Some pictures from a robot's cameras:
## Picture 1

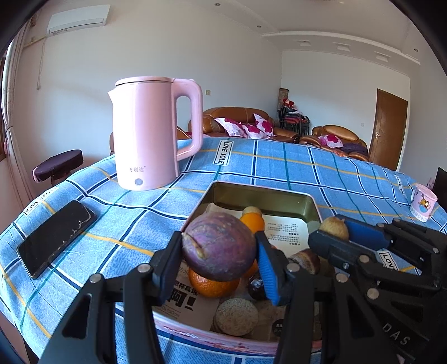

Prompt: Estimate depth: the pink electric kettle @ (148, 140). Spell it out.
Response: twenty-eight centimetres

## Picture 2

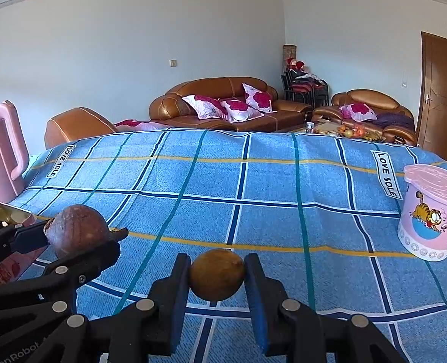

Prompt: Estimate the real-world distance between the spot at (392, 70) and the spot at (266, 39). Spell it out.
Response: two hundred nineteen centimetres

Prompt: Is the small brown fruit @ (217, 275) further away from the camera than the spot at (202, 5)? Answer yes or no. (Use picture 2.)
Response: no

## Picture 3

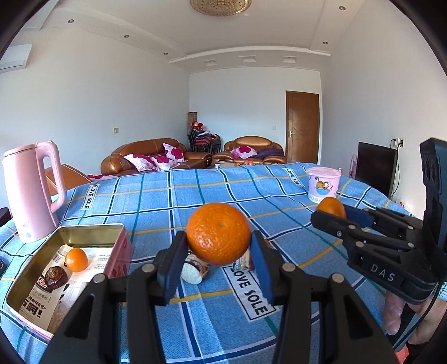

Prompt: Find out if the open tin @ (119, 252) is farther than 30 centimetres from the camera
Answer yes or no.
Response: no

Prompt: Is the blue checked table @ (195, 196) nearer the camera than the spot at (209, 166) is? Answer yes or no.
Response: yes

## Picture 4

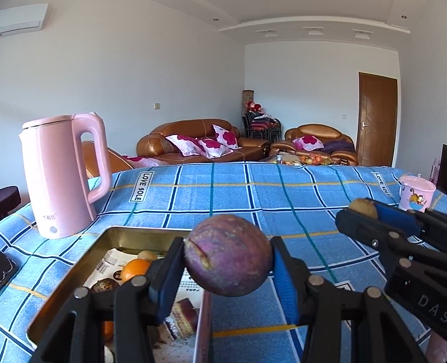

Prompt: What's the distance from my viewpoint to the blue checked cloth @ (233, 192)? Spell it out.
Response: forty-one centimetres

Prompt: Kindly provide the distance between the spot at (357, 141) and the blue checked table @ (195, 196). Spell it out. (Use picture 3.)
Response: three hundred twenty-six centimetres

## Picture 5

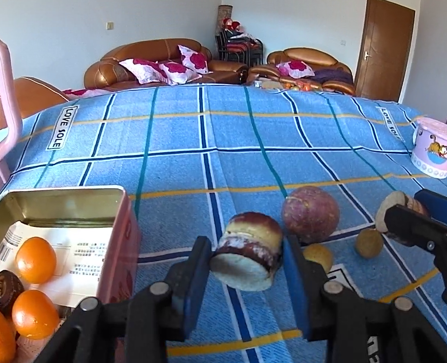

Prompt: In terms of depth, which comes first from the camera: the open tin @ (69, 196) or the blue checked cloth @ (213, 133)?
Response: the open tin

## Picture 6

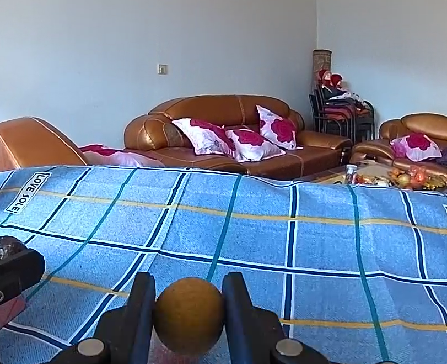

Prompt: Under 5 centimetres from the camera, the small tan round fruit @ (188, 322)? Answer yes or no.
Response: no

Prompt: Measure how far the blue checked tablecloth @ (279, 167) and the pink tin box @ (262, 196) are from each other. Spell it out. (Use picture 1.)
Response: seventeen centimetres

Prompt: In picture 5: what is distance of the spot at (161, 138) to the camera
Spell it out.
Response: thirty-two centimetres

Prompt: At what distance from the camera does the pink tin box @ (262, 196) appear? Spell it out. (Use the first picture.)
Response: twenty-five centimetres

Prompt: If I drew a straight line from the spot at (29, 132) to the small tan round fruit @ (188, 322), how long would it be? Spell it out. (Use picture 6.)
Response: one hundred thirty-seven centimetres

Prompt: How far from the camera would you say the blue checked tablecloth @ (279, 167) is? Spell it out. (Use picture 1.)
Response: thirty-eight centimetres

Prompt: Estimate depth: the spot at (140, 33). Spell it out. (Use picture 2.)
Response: two hundred eleven centimetres

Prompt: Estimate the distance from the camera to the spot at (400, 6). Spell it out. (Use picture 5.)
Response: two hundred thirty-one centimetres

